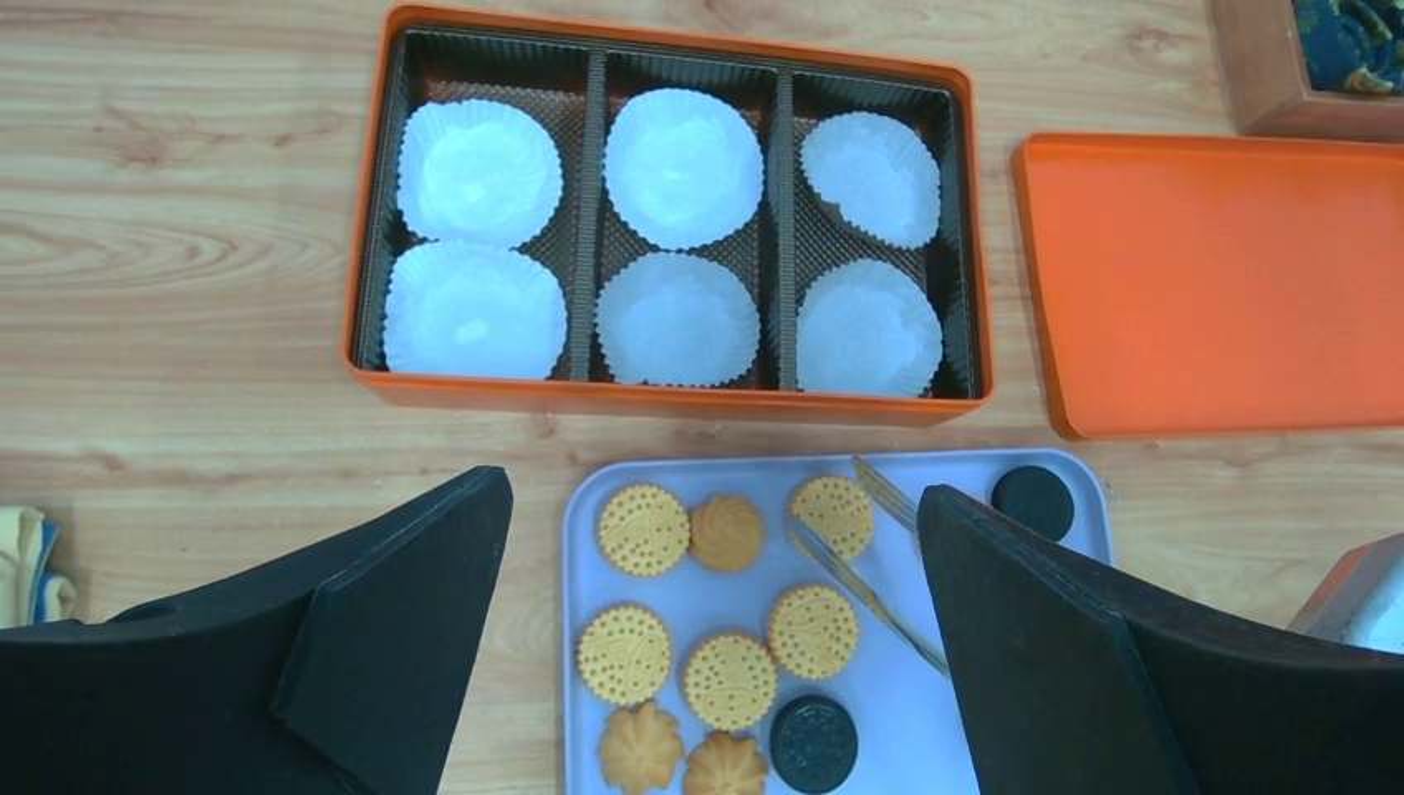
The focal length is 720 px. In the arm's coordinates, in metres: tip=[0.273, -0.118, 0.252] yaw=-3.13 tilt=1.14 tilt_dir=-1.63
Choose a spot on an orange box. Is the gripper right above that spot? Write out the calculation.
Orange box: at (663, 398)
Spot straight below the gripper: (647, 554)
Offset right in the image ≈ 0.002 m
Offset up in the image ≈ 0.073 m
Image right, in the arm's axes = (cos(yaw), sin(yaw)) = (cos(-3.13), sin(-3.13)) = (-1.000, -0.012)
Image up, in the arm's axes = (-sin(yaw), cos(yaw)) = (0.012, -1.000)
Move = offset right × image right + offset up × image up = 0.002 × (-1.000, -0.012) + 0.073 × (0.012, -1.000) = (-0.001, -0.073) m
Target = tip + move = (0.273, -0.118) + (-0.001, -0.073) = (0.272, -0.191) m
Length of the move = √((-0.001)² + (-0.073)²) = 0.073 m
Lined up (within 0.02 m)? 0.073 ≥ 0.02, so no
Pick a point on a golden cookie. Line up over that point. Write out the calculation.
Golden cookie: at (831, 514)
Spot straight below the gripper: (647, 554)
Offset right in the image ≈ 0.098 m
Offset up in the image ≈ 0.025 m
Image right, in the arm's axes = (cos(yaw), sin(yaw)) = (cos(-3.13), sin(-3.13)) = (-1.000, -0.012)
Image up, in the arm's axes = (-sin(yaw), cos(yaw)) = (0.012, -1.000)
Move = offset right × image right + offset up × image up = 0.098 × (-1.000, -0.012) + 0.025 × (0.012, -1.000) = (-0.098, -0.026) m
Target = tip + move = (0.273, -0.118) + (-0.098, -0.026) = (0.175, -0.144) m
Length of the move = √((-0.098)² + (-0.026)²) = 0.101 m
Already lined up (within 0.02 m)? 0.101 ≥ 0.02, so no
